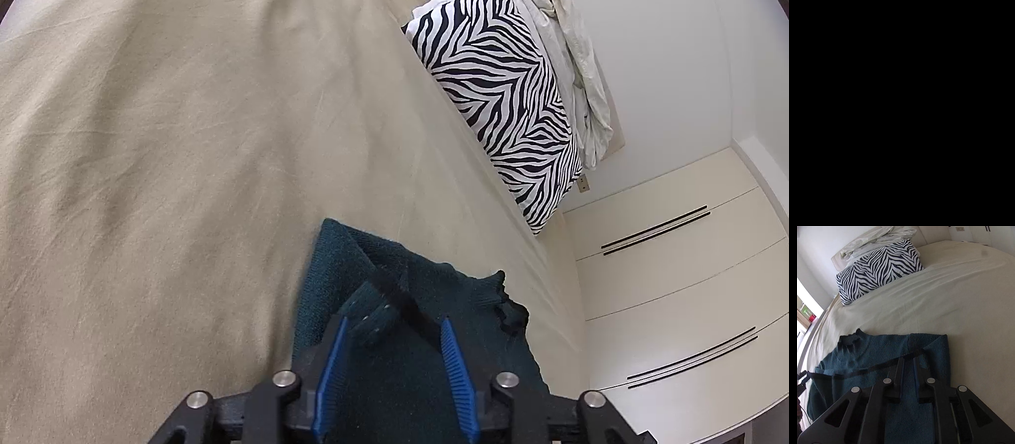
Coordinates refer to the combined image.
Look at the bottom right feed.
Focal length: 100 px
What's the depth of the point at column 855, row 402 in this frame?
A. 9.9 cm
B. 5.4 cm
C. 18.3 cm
B. 5.4 cm
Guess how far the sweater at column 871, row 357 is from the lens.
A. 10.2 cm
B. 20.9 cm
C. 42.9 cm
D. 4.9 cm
B. 20.9 cm
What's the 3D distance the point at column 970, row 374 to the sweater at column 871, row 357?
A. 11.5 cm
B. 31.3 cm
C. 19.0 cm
C. 19.0 cm
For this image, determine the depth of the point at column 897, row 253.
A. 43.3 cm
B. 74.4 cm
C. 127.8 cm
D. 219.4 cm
A. 43.3 cm
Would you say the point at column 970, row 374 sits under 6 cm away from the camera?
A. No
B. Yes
A. No
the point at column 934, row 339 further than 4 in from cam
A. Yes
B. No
A. Yes
